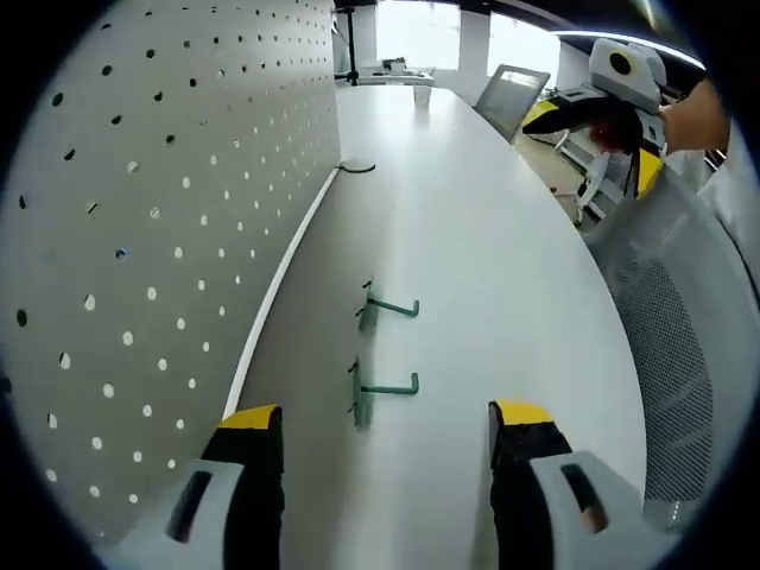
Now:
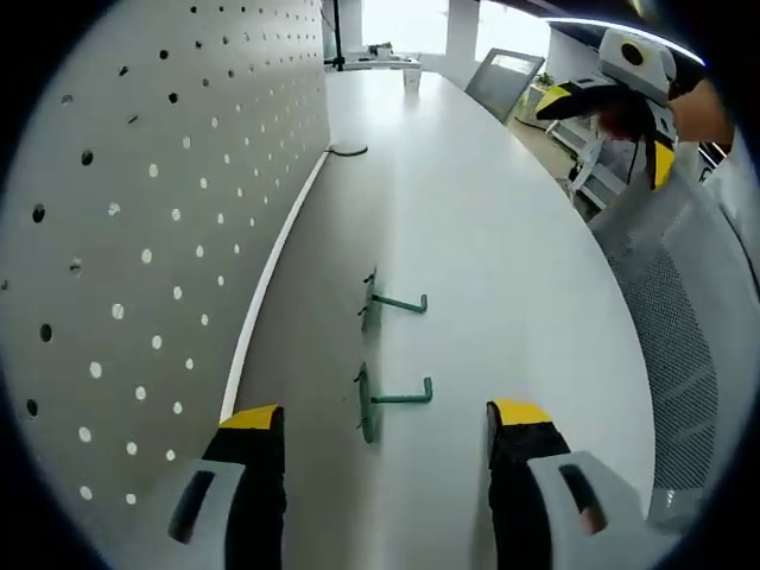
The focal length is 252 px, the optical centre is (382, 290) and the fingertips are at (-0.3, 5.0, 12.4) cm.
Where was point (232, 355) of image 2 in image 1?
[237, 360]
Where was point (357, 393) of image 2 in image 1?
[350, 383]
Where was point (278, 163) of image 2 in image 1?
[290, 179]
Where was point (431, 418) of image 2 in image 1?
[418, 409]
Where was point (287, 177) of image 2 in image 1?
[298, 193]
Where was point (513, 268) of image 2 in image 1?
[506, 278]
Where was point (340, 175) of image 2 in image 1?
[348, 191]
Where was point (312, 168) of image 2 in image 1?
[323, 183]
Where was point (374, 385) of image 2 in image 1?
[365, 376]
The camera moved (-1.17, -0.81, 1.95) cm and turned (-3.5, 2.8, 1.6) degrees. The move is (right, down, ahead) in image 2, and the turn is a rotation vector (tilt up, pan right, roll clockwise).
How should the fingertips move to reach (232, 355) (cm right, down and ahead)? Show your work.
Same point in image 1: (237, 360)
Lens distortion: too large to triangulate
Depth ≈ 13.7 cm
Right of the camera ≈ -9.7 cm
Down from the camera ≈ 4.2 cm
From the fingertips = (right, down, depth) − fingertips = (-9.7, 4.2, 13.7) − (-0.3, 5.0, 12.4) = (-9.4, -0.8, 1.3) cm
Between the fingers? no
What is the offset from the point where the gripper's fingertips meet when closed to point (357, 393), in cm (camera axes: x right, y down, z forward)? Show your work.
Same point in image 1: (350, 383)
Lens distortion: small
Without the rotation = (350, 383) rotated by (3.5, -2.8, -1.6) degrees = (341, 367)
Disparity in y = 367 − 393 = -26 px
Pixels from centre = 367 − 290 = 77 px
Depth = (focal length × move down − pixels from centre × move ahead) / disparity = (252 × (-0.81) − 77 × 1.95) / (-26) = (-204.12 − 150.15) / (-26) = -354.27 / (-26) = 13.6 cm
Right of the camera ≈ -1.5 cm
Down from the camera ≈ 5.9 cm
From the fingertips = (right, down, depth) − fingertips = (-1.5, 5.9, 13.6) − (-0.3, 5.0, 12.4) = (-1.2, 0.9, 1.2) cm
Between the fingers? maybe
